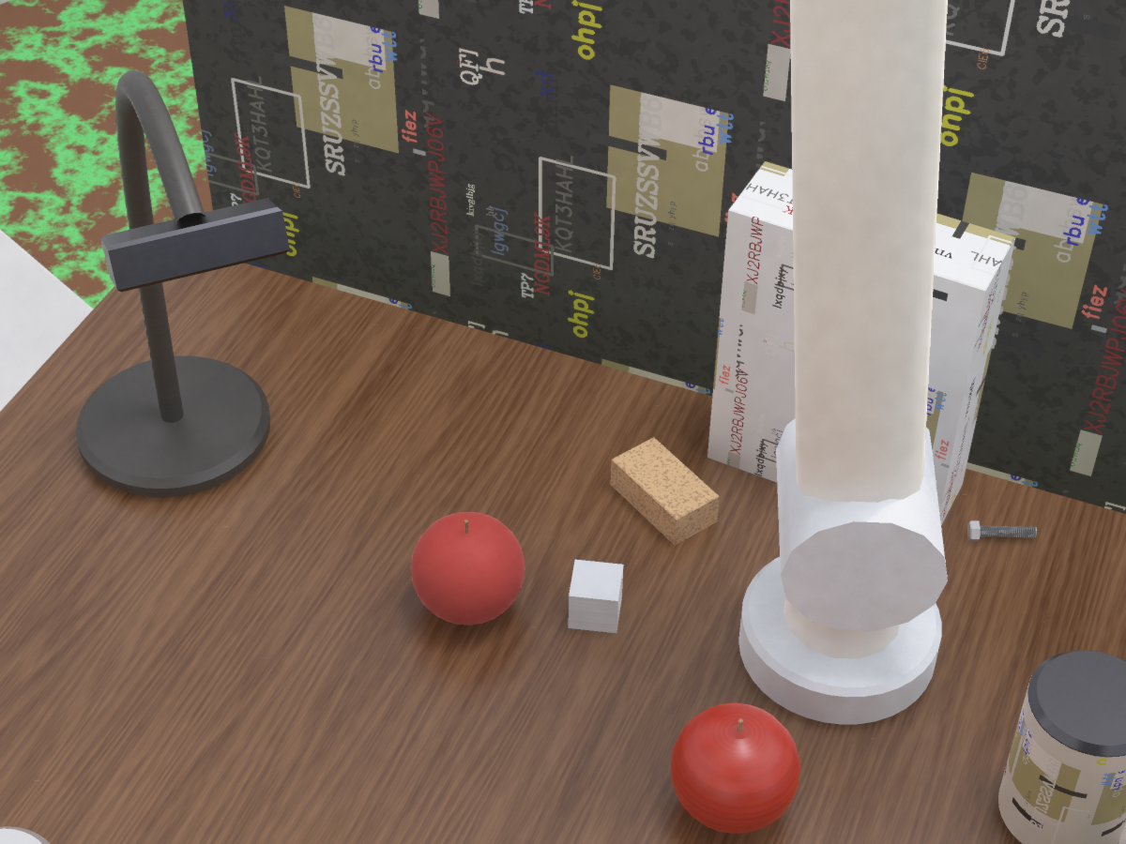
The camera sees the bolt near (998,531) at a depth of 1.31 metres.
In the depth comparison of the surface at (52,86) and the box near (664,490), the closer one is the box near (664,490).
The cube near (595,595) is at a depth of 1.23 metres.
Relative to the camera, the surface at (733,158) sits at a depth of 1.39 metres.
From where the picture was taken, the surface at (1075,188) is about 1.30 metres away.
